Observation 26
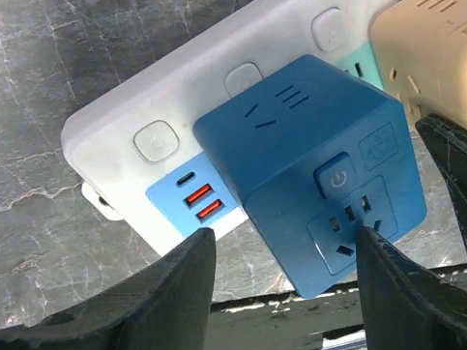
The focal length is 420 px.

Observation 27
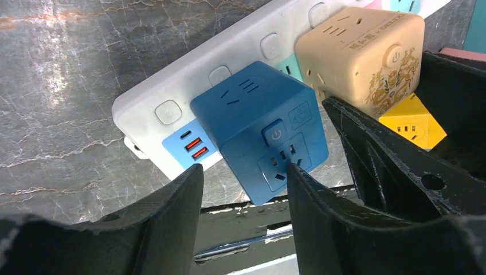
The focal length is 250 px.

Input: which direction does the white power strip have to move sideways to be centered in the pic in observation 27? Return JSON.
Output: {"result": "right"}
